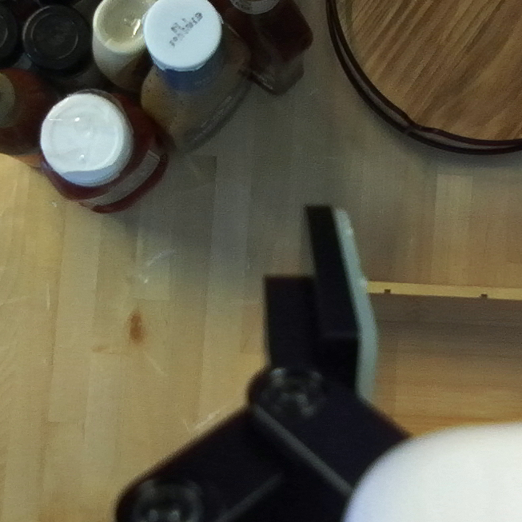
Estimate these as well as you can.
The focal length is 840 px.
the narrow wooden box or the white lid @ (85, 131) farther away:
narrow wooden box
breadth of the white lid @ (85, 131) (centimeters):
5.5
